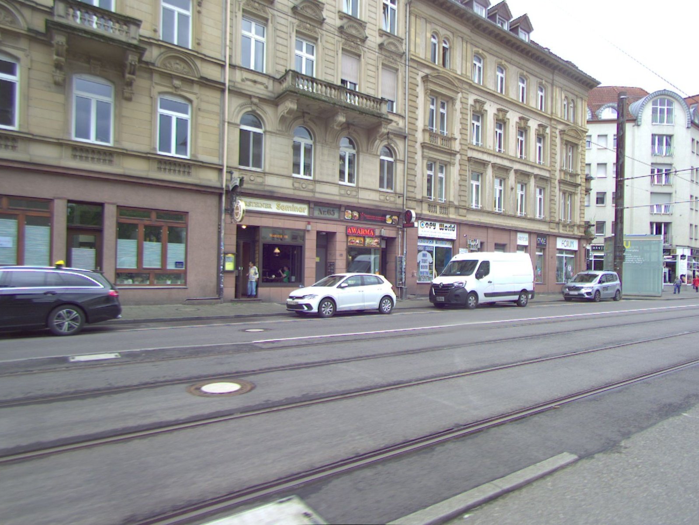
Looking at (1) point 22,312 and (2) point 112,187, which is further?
(2) point 112,187

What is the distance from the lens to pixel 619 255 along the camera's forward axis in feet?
93.0

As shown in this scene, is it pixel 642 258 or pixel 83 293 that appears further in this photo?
pixel 642 258

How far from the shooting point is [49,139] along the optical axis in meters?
13.6

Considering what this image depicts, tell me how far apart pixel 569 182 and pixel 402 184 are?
55.1 ft

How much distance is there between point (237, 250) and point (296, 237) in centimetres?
271

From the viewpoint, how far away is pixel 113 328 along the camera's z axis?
33.0ft

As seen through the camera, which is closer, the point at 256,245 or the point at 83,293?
the point at 83,293

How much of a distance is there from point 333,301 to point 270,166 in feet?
22.8

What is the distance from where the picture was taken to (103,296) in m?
9.94

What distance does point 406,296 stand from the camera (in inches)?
845

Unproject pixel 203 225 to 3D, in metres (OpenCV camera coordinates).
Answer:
(-5.53, -1.36, 16.38)

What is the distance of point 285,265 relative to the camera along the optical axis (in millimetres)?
19741

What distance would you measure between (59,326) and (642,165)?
171 feet

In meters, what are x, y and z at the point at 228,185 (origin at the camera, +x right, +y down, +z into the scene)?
(-4.59, -2.79, 16.41)

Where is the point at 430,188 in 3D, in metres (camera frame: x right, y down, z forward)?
(4.49, -3.95, 23.86)

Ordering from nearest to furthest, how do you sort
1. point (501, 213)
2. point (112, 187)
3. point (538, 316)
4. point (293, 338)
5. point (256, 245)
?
point (293, 338) → point (538, 316) → point (112, 187) → point (256, 245) → point (501, 213)

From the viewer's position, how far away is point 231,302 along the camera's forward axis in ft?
53.7

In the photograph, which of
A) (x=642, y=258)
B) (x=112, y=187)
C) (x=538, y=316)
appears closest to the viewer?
(x=538, y=316)

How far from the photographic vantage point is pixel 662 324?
11.7 metres

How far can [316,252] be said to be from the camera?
20351 mm

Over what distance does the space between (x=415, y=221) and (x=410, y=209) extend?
1.69 m

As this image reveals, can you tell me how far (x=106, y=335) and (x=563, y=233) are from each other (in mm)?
30758
